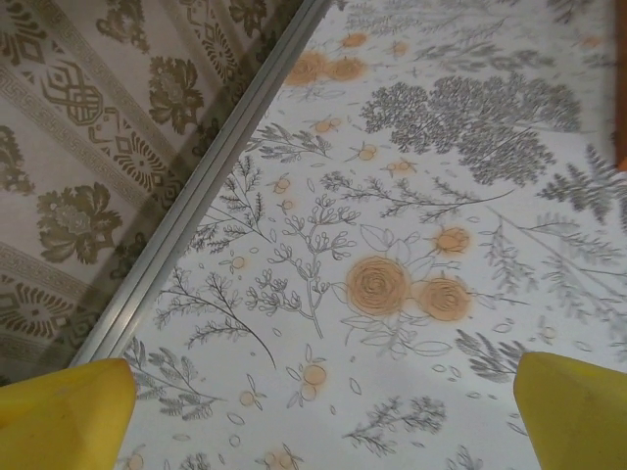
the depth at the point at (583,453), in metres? 0.071 metres
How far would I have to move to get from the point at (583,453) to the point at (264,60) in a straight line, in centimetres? 45.5 centimetres
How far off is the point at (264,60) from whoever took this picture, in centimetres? 43.9 centimetres
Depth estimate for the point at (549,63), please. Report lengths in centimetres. 29.3 centimetres
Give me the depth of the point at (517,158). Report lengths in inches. 10.3 inches
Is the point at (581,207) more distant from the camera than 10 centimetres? Yes
